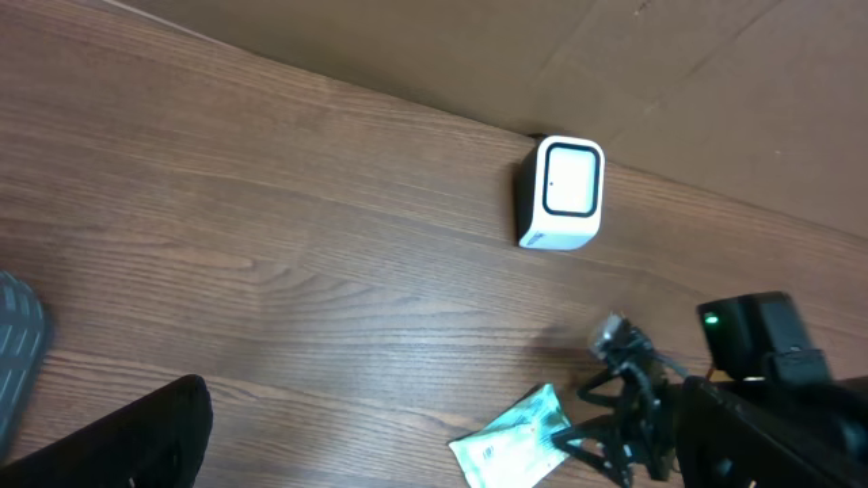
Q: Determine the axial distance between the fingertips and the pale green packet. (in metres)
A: 0.262m
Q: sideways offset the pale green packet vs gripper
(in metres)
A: right: 0.078m
